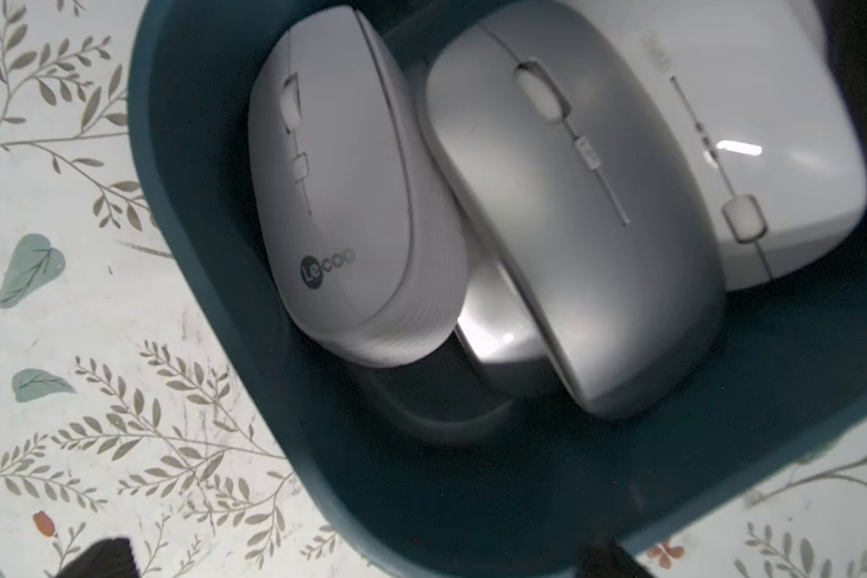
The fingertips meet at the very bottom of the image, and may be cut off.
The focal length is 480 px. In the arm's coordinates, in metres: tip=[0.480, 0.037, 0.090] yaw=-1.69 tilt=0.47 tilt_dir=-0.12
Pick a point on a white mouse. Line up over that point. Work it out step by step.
White mouse: at (354, 199)
Where the gripper would land: (364, 525)
Error right in the picture: about -0.003 m
Error up in the picture: about 0.072 m
Picture right, in the arm's axes = (cos(yaw), sin(yaw)) = (cos(-1.69), sin(-1.69)) = (-0.119, -0.993)
Picture up, in the arm's axes = (-sin(yaw), cos(yaw)) = (0.993, -0.119)
Move = error right * picture right + error up * picture up = -0.003 * (-0.119, -0.993) + 0.072 * (0.993, -0.119) = (0.072, -0.006) m
Target = tip + move = (0.480, 0.037) + (0.072, -0.006) = (0.552, 0.031) m
Distance to move = sqrt(0.072^2 + (-0.006)^2) = 0.072 m
Lined up already (within 0.02 m)? 0.072 >= 0.02, so no
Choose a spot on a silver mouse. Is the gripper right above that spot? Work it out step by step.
Silver mouse: at (550, 139)
Where the gripper would land: (364, 525)
Error right in the picture: about 0.045 m
Error up in the picture: about 0.085 m
Picture right, in the arm's axes = (cos(yaw), sin(yaw)) = (cos(-1.69), sin(-1.69)) = (-0.119, -0.993)
Picture up, in the arm's axes = (-sin(yaw), cos(yaw)) = (0.993, -0.119)
Move = error right * picture right + error up * picture up = 0.045 * (-0.119, -0.993) + 0.085 * (0.993, -0.119) = (0.079, -0.055) m
Target = tip + move = (0.480, 0.037) + (0.079, -0.055) = (0.559, -0.018) m
Distance to move = sqrt(0.079^2 + (-0.055)^2) = 0.096 m
Lined up (within 0.02 m)? 0.096 >= 0.02, so no
